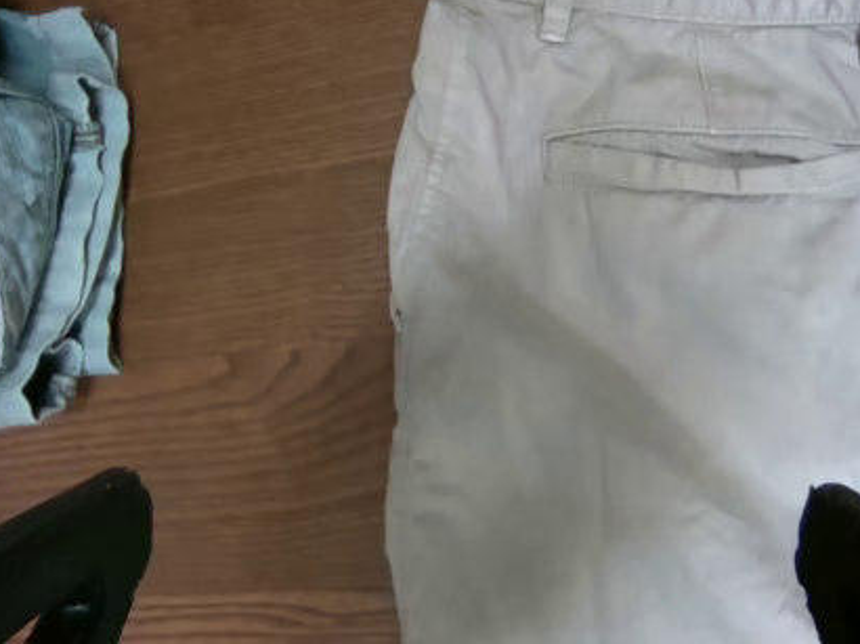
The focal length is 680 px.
**To grab the beige shorts at (766, 210), do I steer left or right?**
right

**How far must I push the gripper forward so the fingertips line up with the beige shorts at (766, 210) in inches?**
about 8.6 inches

**how much left or right till im lined up with the back welt pocket at (632, 158)
Answer in inches.**
right: 2.8 inches

**Along the gripper's pointing direction, how far is the fingertip plane from the back welt pocket at (632, 158) in inches?**
about 9.4 inches

